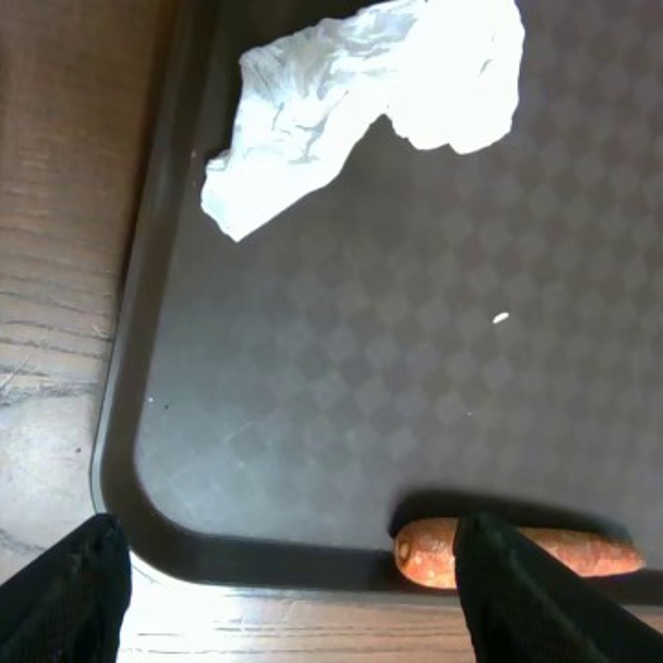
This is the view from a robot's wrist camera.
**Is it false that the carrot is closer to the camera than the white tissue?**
Yes.

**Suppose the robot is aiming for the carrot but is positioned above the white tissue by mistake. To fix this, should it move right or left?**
Right.

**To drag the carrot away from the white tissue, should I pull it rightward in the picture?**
Yes.

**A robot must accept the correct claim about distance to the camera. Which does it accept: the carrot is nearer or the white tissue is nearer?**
The white tissue is nearer.

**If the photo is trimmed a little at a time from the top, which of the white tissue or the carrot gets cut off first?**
The white tissue.

